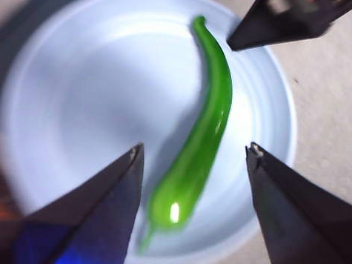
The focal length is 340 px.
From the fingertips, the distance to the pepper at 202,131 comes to 0.127 m.
